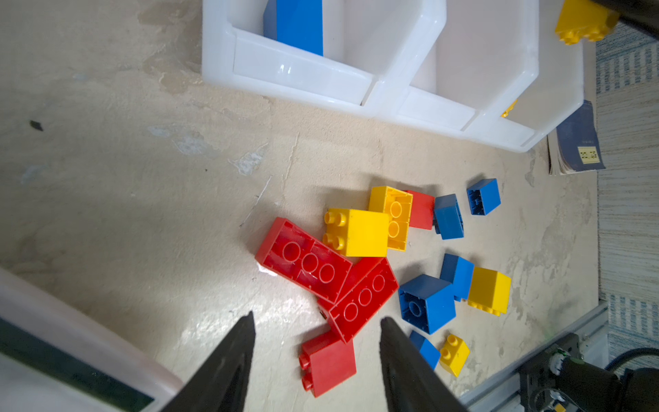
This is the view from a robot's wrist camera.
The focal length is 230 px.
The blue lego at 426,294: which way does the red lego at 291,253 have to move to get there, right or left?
right
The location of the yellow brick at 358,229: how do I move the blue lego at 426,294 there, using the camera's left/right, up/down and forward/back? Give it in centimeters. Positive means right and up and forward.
(-7.0, +6.0, -4.0)
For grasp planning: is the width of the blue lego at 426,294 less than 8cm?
yes
